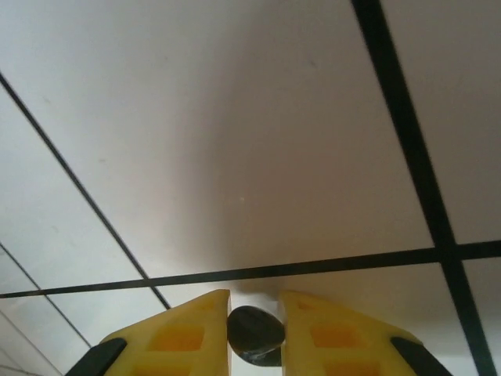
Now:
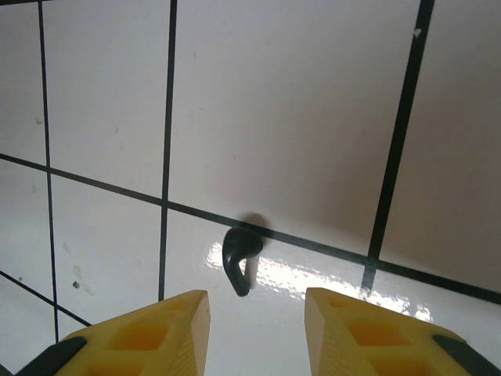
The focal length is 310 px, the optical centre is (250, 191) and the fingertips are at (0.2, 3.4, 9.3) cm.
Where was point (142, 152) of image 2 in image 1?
[89, 238]
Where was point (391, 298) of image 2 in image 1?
out of view
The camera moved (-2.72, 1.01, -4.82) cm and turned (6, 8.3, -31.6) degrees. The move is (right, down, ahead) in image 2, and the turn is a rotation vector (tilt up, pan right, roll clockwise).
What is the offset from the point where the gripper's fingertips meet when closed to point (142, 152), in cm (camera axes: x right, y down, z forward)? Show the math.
Same point in image 1: (89, 238)
Lens distortion: small
Corrected for the turn = (89, 238) rotated by (-6, -8.3, 31.6) degrees = (18, 162)
Parallax in x = 18 - 142 = -124 px
Pixels from centre = 18 - 250 = -232 px
Depth = (focal length * move right - pixels from centre * move ahead) / parallax = (310 * (-2.72) - (-232) * (-4.82)) / (-124) = (-843.2 - 1118.24) / (-124) = -1961.44 / (-124) = 15.8 cm
Right of the camera = (x - centre x) * depth / focal length = (142 - 250) * 15.8 / 310 = -5.5 cm
Down from the camera = (y - centre y) * depth / focal length = (152 - 191) * 15.8 / 310 = -2.0 cm
Offset = (right, down, depth) - fingertips = (-5.5, -2.0, 15.8) - (0.2, 3.4, 9.3) = (-5.7, -5.4, 6.5) cm
Is that point where the fingertips would close? no
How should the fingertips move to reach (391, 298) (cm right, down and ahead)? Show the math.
Same point in image 1: out of view, so can't triangulate
Estimated depth: about 11.2 cm
Right of the camera = (x - centre x) * depth / focal length = (391 - 250) * 11.2 / 310 = 5.1 cm
Down from the camera = (y - centre y) * depth / focal length = (298 - 191) * 11.2 / 310 = 3.9 cm
Offset = (right, down, depth) - fingertips = (5.1, 3.9, 11.2) - (0.2, 3.4, 9.3) = (4.9, 0.5, 1.9) cm
Is that point where the fingertips would close? no
